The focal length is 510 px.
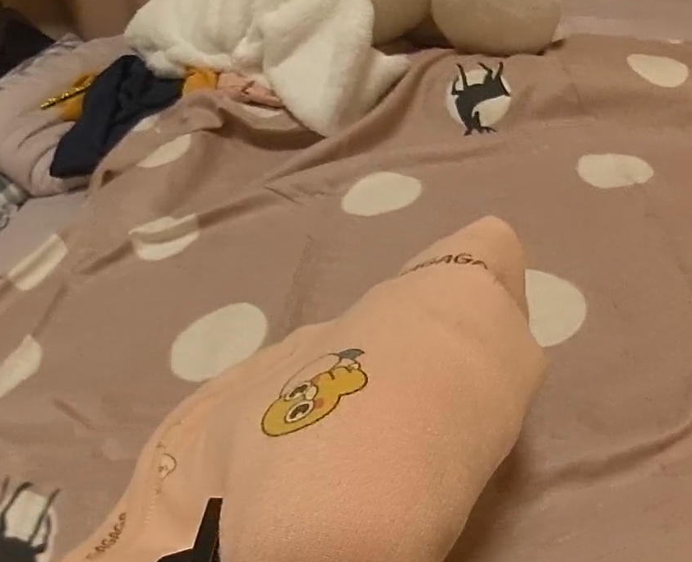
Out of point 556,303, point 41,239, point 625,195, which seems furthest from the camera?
point 41,239

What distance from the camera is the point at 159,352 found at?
309 millimetres

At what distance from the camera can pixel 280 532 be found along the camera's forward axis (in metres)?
0.07

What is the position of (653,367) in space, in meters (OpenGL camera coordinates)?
(0.151, -0.034, -0.212)

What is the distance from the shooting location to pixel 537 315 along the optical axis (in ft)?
0.85

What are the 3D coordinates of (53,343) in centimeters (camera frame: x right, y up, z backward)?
(-23.4, -4.2, -35.6)

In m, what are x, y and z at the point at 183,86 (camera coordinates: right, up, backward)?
(-0.207, 0.270, -0.624)

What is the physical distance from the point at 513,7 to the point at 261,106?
294mm

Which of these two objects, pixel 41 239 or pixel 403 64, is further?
pixel 41 239

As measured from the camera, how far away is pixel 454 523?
0.264ft

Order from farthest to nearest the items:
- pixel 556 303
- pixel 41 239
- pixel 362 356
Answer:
pixel 41 239 > pixel 556 303 > pixel 362 356

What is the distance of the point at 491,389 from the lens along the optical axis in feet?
0.34

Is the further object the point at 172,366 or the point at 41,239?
the point at 41,239

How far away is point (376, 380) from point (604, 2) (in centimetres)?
95.3

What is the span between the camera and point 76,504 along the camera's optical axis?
0.21 metres

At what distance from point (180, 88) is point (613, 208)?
54.3 cm

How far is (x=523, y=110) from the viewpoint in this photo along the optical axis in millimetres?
451

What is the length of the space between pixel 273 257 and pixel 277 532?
31.1 cm

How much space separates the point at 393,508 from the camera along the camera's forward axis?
2.90 inches

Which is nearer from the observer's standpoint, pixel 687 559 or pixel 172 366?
pixel 687 559

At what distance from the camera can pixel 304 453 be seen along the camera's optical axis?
3.21 inches

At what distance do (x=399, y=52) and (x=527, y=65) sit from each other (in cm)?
14.2

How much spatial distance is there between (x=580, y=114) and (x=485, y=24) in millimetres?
134
